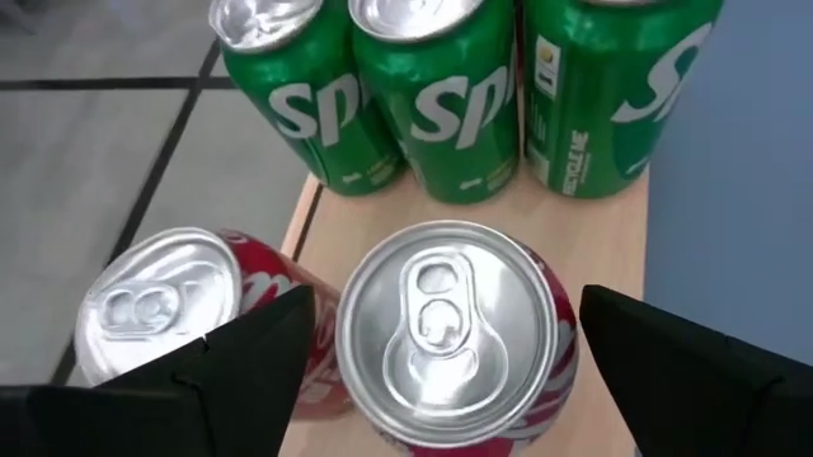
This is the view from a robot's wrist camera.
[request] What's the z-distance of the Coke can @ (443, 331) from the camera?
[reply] 9.1 cm
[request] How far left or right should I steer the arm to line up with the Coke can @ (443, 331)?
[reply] Left: 0.3 cm
